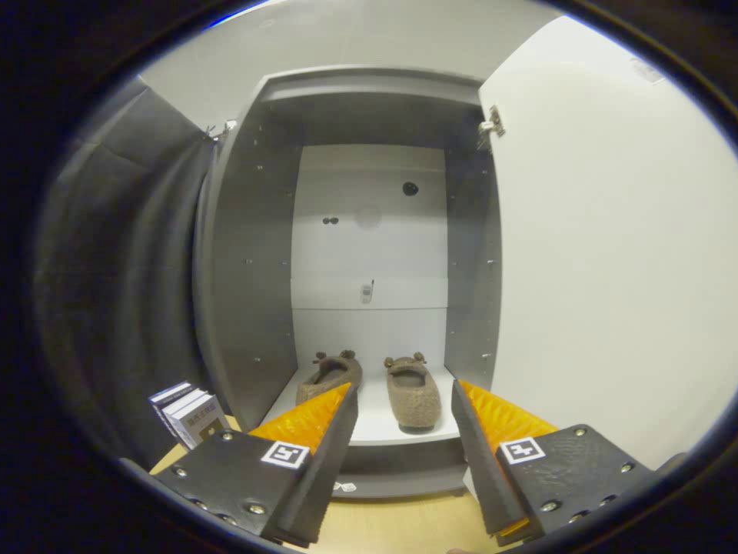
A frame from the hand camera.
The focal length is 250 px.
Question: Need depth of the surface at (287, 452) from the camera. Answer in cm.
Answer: 6.4 cm

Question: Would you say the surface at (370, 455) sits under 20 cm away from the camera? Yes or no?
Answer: no

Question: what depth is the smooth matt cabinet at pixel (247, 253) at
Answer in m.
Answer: 0.319 m

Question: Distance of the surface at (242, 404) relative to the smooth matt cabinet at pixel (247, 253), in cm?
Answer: 22.8 cm

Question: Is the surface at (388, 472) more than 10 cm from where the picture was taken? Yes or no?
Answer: yes

